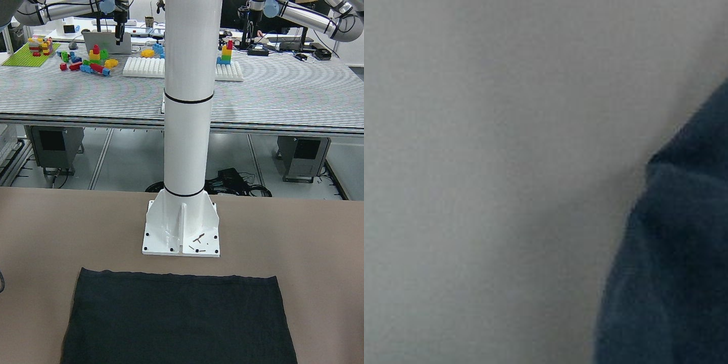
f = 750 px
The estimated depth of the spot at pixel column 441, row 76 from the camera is 9.4 in.
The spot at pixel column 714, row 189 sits 8.5 in from the camera.
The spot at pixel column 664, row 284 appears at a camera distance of 8.1 in.
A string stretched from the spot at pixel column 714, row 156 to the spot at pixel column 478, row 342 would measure 3.5 in.
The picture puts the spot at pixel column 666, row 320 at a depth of 7.8 in.
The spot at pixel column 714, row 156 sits 8.9 in from the camera.
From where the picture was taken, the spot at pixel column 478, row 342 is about 8.3 in away.
